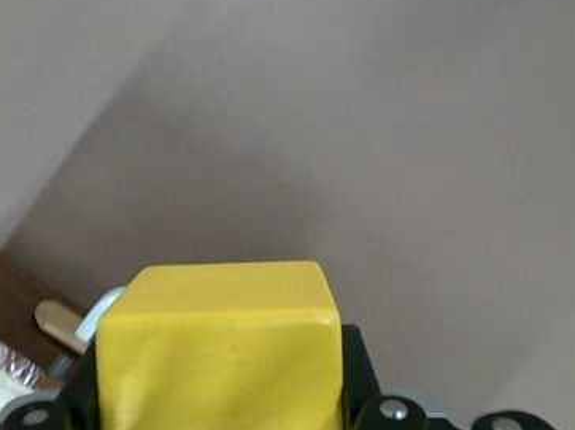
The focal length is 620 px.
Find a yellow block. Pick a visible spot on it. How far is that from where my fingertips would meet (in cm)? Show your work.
Where the fingertips would meet: pixel (228, 354), depth ≈ 16.4 cm
Yellow block: pixel (221, 362), depth ≈ 12.6 cm
Ahead = object depth - fingertip depth = 12.6 - 16.4 = -3.8 cm
Right of the fingertips ≈ 0.1 cm
Down from the fingertips ≈ -1.2 cm
Straight-line distance = √(ahead² + right² + down²) = √((-3.8)² + 0.1² + (-1.2)²) = 4.0 cm
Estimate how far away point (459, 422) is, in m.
0.457
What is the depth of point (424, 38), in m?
0.421
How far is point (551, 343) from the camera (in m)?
0.453
